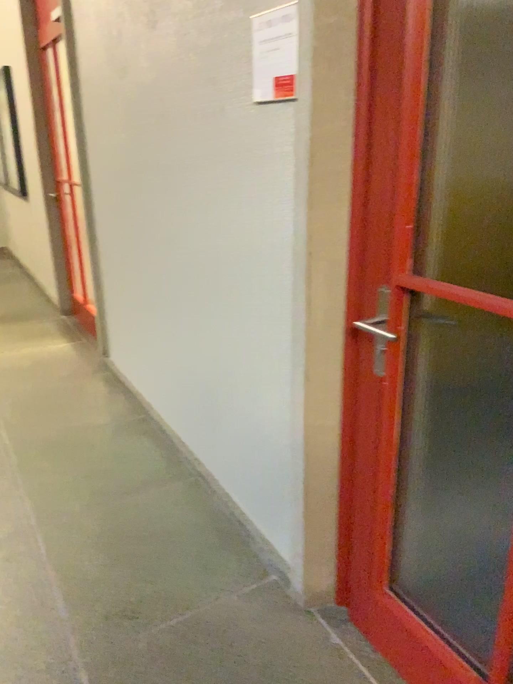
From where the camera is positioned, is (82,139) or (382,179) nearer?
(382,179)

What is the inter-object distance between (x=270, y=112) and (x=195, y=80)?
0.52m

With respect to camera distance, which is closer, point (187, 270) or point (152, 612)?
point (152, 612)

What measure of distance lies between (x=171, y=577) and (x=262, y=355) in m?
0.82

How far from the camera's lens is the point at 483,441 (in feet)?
6.93

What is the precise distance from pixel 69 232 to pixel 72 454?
7.55 feet

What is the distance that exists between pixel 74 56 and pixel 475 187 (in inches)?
92.2

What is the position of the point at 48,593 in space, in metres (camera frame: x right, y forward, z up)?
(-0.68, 1.86, -0.85)

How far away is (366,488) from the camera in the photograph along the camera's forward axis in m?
1.52

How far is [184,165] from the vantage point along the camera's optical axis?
2.10 metres

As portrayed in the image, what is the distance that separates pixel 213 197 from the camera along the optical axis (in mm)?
1934

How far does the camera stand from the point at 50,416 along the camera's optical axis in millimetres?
3018

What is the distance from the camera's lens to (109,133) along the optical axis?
9.38 feet

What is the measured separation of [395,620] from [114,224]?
2347 millimetres

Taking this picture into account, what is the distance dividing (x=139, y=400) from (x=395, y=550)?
1923 mm

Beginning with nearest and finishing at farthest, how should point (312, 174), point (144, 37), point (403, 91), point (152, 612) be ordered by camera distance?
point (403, 91) → point (312, 174) → point (152, 612) → point (144, 37)

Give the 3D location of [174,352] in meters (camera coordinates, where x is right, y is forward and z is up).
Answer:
(-0.37, 2.58, -0.08)

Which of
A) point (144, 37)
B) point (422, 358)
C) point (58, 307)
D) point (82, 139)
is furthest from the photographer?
point (58, 307)

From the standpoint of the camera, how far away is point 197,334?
228 cm

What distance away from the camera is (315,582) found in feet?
5.85

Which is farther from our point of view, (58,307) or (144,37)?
(58,307)

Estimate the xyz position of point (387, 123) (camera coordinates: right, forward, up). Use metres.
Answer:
(0.29, 1.24, 0.46)

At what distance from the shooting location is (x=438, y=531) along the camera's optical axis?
1985 millimetres
